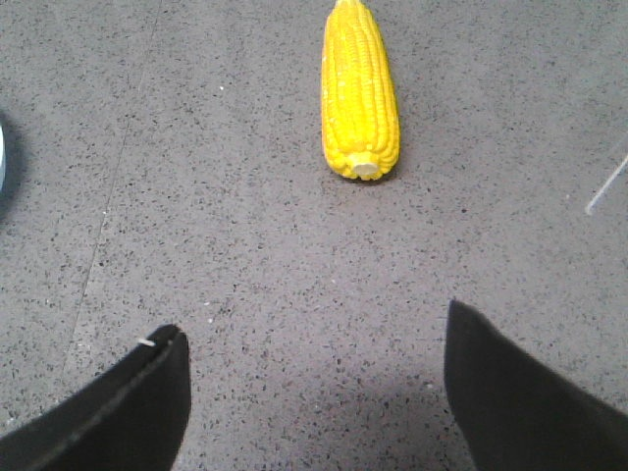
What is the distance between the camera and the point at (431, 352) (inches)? 10.8 in
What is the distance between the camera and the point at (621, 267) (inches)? 12.0 in
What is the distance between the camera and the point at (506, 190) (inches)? 13.2 in
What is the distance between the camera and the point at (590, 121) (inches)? 14.6 in
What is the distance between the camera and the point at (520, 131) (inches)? 14.3 in
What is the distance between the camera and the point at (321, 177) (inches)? 13.3 in
